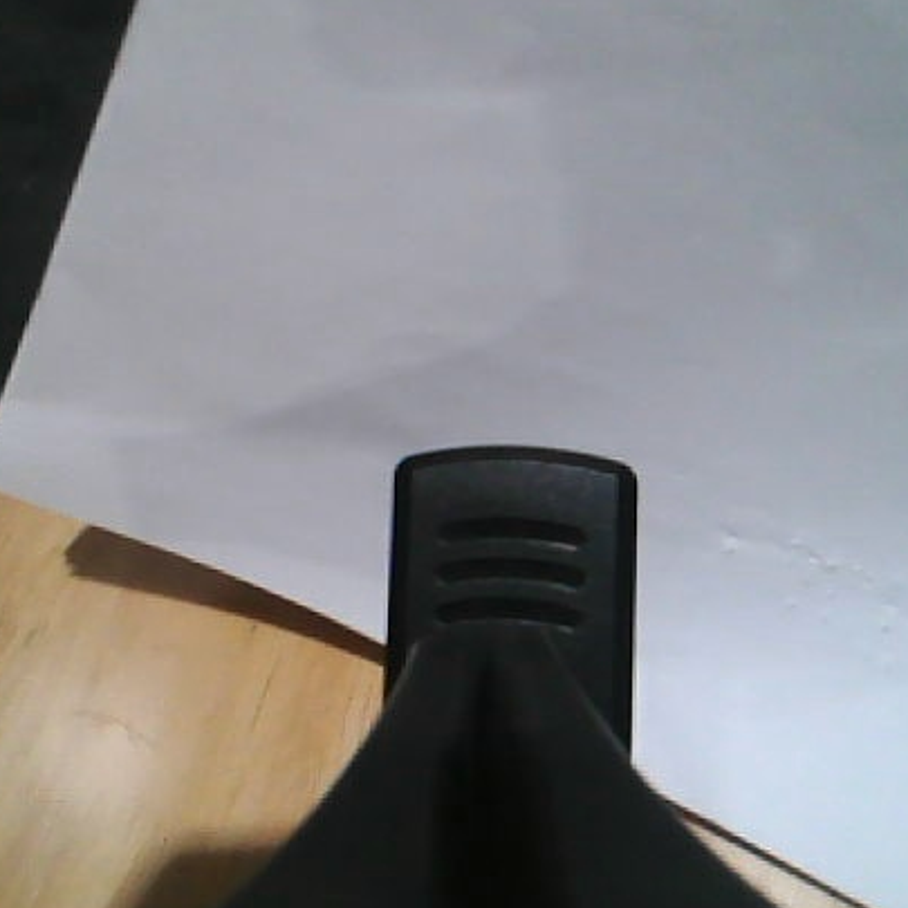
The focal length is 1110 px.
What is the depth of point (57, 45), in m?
0.283
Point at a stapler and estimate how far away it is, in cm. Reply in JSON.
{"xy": [516, 557], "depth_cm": 13.0}
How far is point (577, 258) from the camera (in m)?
0.252
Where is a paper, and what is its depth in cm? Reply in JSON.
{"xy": [684, 279], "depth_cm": 25.6}
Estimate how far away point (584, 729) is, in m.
0.095
